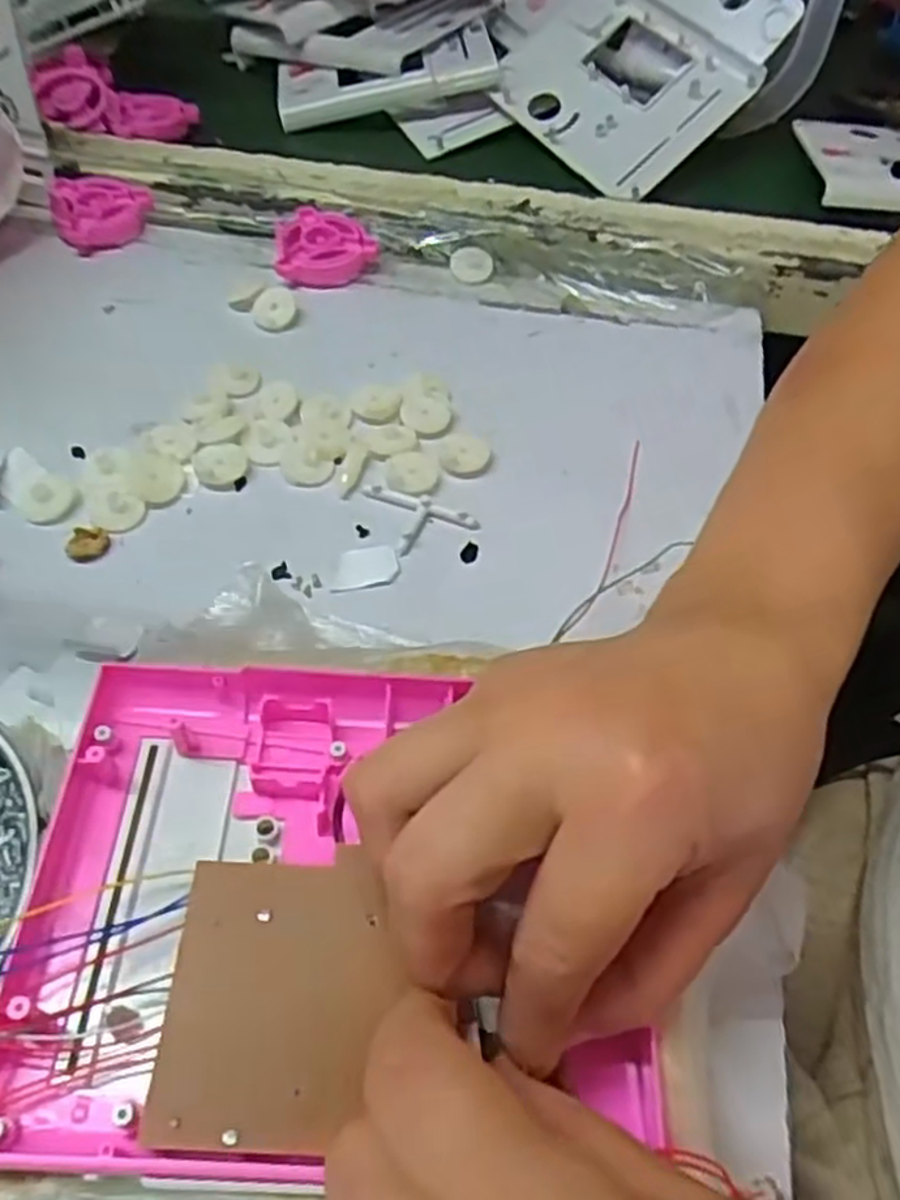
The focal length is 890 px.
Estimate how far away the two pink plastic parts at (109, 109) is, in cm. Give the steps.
Edge pixels: (35, 66), (180, 141)
Physical span ≈ 10.3 cm
Span in pixels = sqrt((180 - 35)^2 + (141 - 66)^2) = 163 px
Distance = focal length * physical span / span in pixels = 890 * 10.3 / 163 = 56.2 cm
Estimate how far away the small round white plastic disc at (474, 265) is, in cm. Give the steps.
Edge pixels: (449, 265), (493, 265)
Physical span ≈ 2.5 cm
Span in pixels = 493 - 449 = 44 px
Distance = focal length * physical span / span in pixels = 890 * 2.5 / 44 = 50.6 cm
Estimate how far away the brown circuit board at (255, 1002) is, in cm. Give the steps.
Edge pixels: (277, 864), (277, 1156)
Physical span ≈ 7.4 cm
Span in pixels = 1156 - 864 = 292 px
Distance = focal length * physical span / span in pixels = 890 * 7.4 / 292 = 22.6 cm
